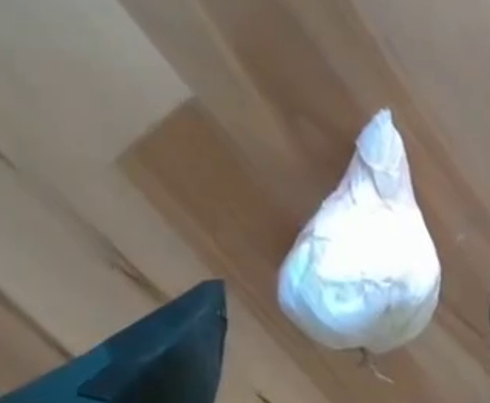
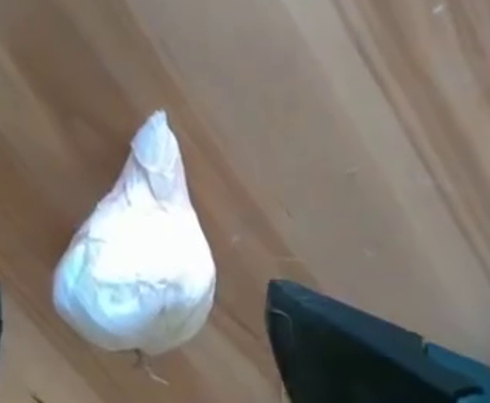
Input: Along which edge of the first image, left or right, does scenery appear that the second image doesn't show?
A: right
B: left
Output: B
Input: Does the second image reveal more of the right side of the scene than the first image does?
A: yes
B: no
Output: A
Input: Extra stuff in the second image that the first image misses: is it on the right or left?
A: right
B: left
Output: A
